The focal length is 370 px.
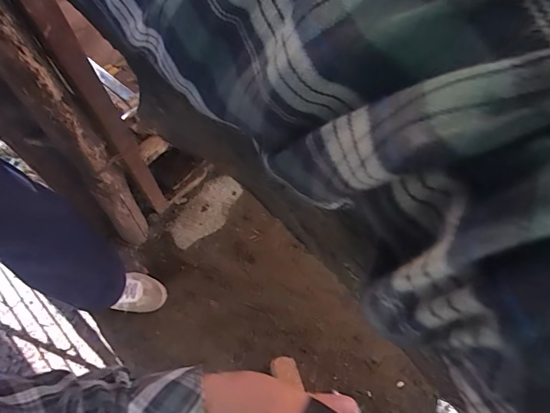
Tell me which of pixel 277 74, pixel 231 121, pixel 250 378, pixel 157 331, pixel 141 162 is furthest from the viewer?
pixel 157 331

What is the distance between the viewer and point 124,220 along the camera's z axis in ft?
3.293

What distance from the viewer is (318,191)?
0.306 ft

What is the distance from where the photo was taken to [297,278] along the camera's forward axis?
3.859 feet

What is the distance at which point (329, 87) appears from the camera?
0.241 ft

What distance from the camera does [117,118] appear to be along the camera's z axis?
0.743 meters

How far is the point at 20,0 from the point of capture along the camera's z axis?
1.488 ft

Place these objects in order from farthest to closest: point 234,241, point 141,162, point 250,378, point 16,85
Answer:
point 234,241 → point 141,162 → point 16,85 → point 250,378

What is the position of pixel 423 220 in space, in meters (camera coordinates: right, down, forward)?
(0.025, 0.002, 0.063)

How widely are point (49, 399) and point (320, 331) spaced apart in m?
0.882

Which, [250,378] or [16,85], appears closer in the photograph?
[250,378]

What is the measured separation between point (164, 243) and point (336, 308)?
0.574m

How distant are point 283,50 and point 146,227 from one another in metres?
1.137

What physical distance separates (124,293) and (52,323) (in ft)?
0.869

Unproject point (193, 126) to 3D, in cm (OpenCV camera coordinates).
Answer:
(-3.6, -3.5, 16.2)

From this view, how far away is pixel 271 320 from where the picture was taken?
1115 millimetres

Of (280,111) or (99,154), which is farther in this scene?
(99,154)

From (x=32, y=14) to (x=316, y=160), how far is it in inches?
22.04

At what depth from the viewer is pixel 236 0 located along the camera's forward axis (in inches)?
3.69

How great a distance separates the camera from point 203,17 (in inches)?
4.03

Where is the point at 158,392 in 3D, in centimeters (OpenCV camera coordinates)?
(-10.0, 16.0, 31.9)

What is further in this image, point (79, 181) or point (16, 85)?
point (79, 181)

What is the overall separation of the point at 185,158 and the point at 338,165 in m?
1.255
